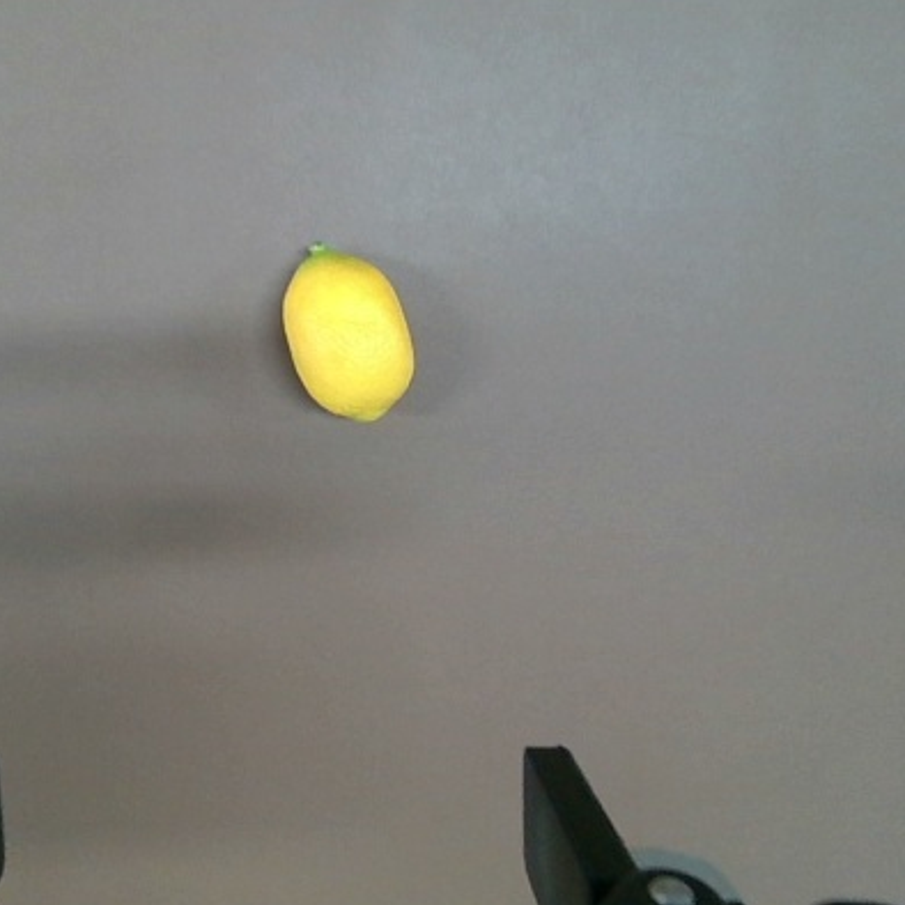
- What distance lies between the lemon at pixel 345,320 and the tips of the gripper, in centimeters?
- Around 29.4 cm
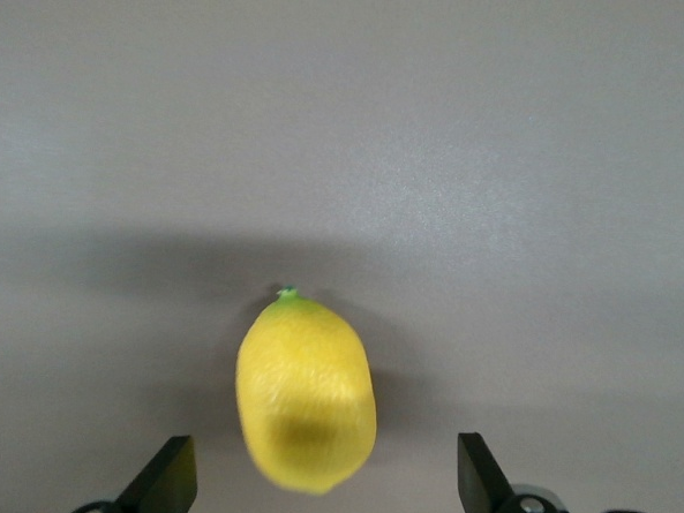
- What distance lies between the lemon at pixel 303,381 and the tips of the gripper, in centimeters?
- Around 2.8 cm
